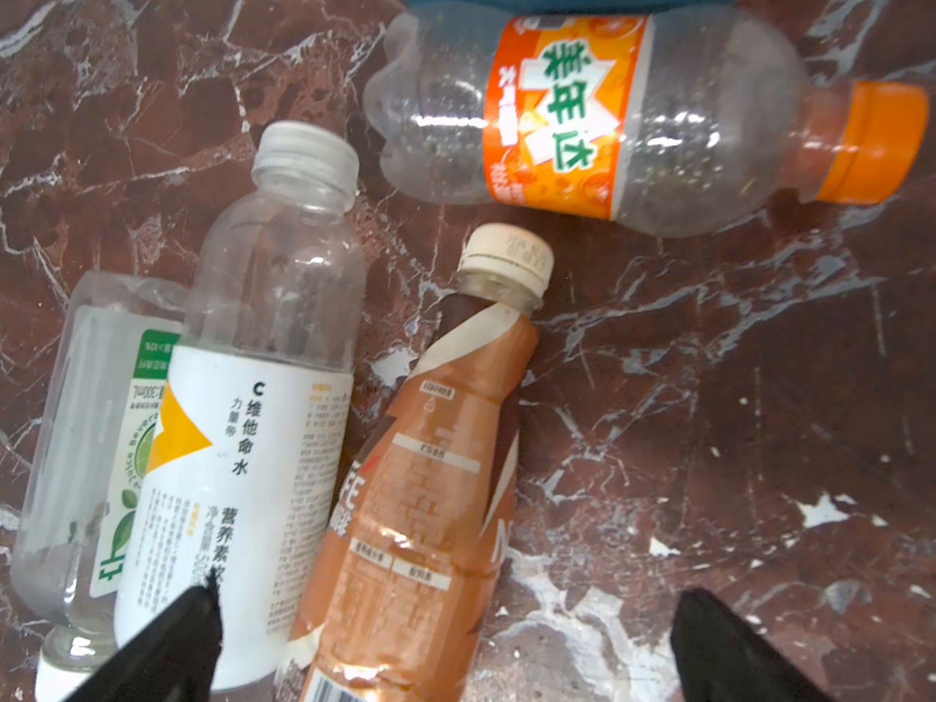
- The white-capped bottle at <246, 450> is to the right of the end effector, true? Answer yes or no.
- No
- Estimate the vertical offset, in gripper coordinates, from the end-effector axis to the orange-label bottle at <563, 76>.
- Up: 0.084 metres
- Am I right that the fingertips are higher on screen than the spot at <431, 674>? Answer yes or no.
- Yes
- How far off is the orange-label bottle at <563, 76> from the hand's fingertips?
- About 0.131 metres
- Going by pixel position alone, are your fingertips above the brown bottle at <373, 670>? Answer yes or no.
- Yes
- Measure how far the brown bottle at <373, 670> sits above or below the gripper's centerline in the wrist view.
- Down: 0.052 metres
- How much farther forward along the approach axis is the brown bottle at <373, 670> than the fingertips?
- About 0.020 metres
